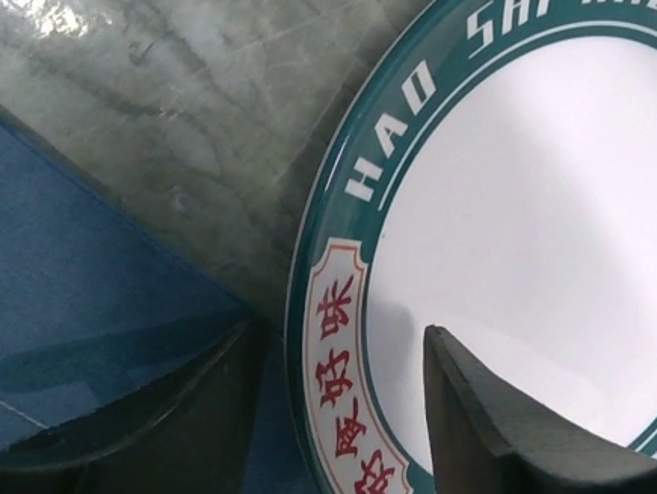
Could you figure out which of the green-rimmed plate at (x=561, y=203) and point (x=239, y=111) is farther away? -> I think the green-rimmed plate at (x=561, y=203).
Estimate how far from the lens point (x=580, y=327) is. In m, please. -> About 0.188 meters from the camera.
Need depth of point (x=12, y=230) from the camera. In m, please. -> I'd estimate 0.126 meters.
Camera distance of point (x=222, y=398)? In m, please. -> Roughly 0.113 meters.
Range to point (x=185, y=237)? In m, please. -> Roughly 0.142 meters.
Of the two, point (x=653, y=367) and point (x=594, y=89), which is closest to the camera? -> I'd say point (x=594, y=89).
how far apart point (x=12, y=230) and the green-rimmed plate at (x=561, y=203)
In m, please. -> About 0.143 meters apart.
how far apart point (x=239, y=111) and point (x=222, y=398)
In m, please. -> approx 0.066 meters
